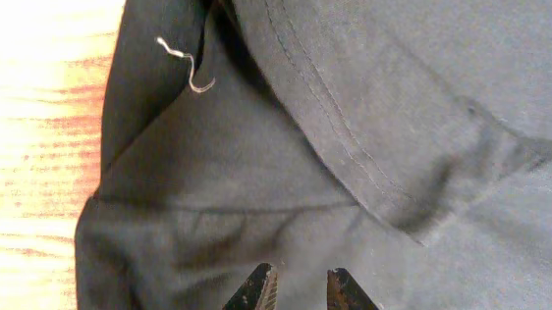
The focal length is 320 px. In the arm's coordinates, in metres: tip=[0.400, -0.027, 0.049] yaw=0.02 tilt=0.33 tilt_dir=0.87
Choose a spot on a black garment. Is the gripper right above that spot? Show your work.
Black garment: pixel (405, 116)
Going straight down, the gripper lands at: (275, 214)
Gap right in the picture ≈ 0.063 m
Gap up in the picture ≈ 0.046 m
Picture right, in the arm's axes = (cos(yaw), sin(yaw)) = (cos(0.02), sin(0.02)) = (1.000, 0.020)
Picture up, in the arm's axes = (-sin(yaw), cos(yaw)) = (-0.020, 1.000)
Move = gap right × picture right + gap up × picture up = 0.063 × (1.000, 0.020) + 0.046 × (-0.020, 1.000) = (0.062, 0.047) m
New position = tip + move = (0.400, -0.027) + (0.062, 0.047) = (0.462, 0.020) m
Distance to move = √(0.062² + 0.047²) = 0.078 m
Lined up (within 0.02 m)? 0.078 ≥ 0.02, so no
